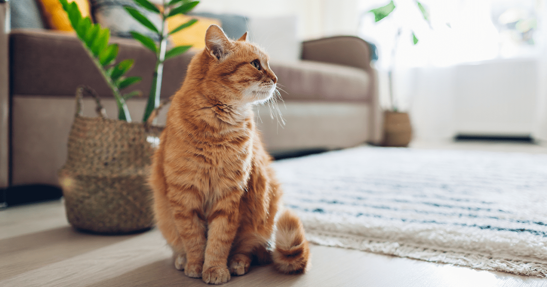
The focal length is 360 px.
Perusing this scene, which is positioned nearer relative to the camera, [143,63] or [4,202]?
[4,202]

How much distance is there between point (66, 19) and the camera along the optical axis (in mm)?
1723

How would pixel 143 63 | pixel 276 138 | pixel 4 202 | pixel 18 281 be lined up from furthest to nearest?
pixel 276 138 → pixel 143 63 → pixel 4 202 → pixel 18 281

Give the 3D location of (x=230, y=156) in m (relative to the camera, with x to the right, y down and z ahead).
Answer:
(-0.08, 0.03, 0.69)

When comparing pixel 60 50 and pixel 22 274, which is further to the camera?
pixel 60 50

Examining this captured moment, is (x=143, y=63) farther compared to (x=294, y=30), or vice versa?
(x=294, y=30)

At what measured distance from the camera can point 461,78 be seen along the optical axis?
11.7ft

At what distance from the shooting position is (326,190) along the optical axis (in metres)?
1.37

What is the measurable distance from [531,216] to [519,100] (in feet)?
9.60

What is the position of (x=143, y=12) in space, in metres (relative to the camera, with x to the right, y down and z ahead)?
(-0.73, -0.74, 2.02)

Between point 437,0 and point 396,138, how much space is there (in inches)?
62.4

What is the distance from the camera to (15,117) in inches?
45.8

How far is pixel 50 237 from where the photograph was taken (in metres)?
0.91

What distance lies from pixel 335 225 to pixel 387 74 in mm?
3346

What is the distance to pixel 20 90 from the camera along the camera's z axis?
1.17 m

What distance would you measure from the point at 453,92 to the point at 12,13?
3.62 m

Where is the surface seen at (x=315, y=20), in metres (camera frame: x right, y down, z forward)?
(0.52, -1.51, 4.40)

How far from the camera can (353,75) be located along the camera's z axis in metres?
2.60

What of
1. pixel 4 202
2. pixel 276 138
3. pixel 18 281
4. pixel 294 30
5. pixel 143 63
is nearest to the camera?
pixel 18 281

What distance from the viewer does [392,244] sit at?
0.84 m

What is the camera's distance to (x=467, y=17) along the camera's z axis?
3.46 metres

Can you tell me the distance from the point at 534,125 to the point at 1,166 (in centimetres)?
389

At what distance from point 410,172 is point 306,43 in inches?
62.2
